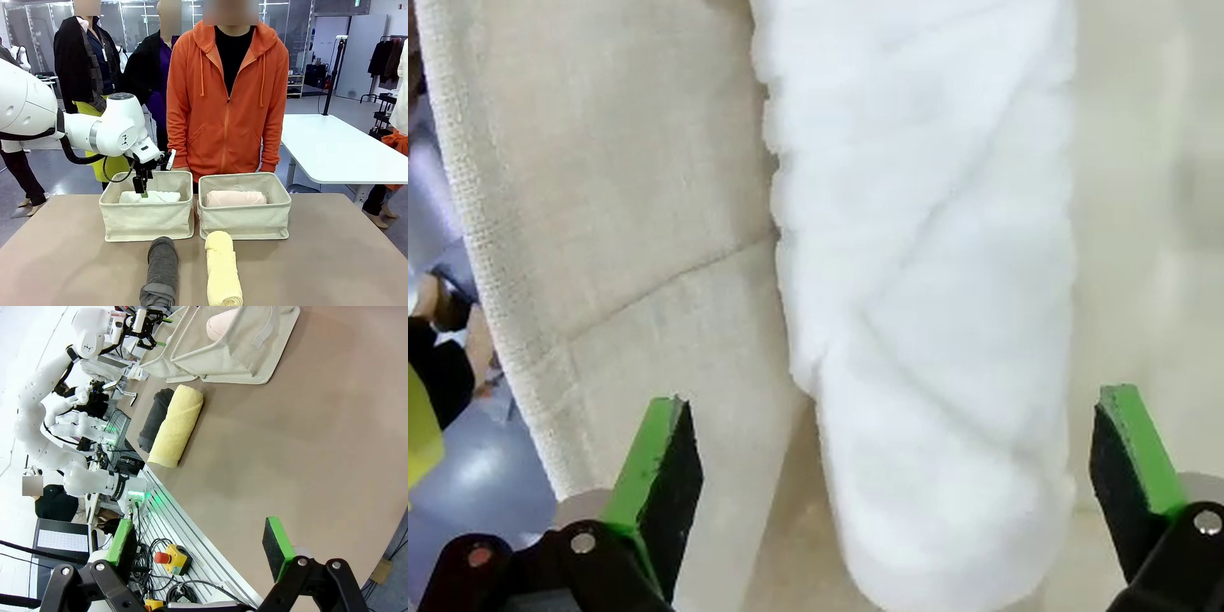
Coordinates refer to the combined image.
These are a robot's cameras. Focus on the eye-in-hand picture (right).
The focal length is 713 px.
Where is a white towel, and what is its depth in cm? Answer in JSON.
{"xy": [926, 240], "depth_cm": 17.5}
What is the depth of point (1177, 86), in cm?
20.6
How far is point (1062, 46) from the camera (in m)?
0.17
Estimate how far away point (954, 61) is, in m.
0.16
